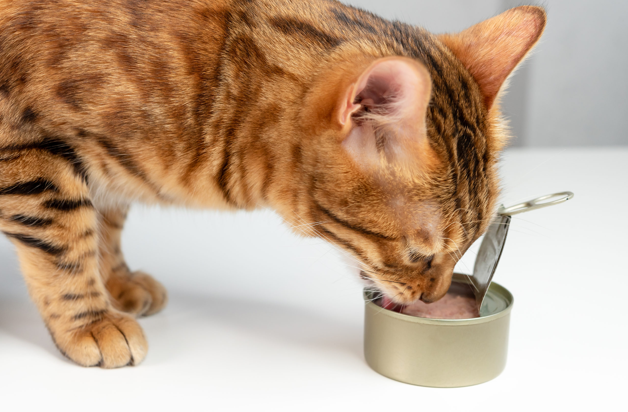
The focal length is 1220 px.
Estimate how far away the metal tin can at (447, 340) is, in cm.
61.9
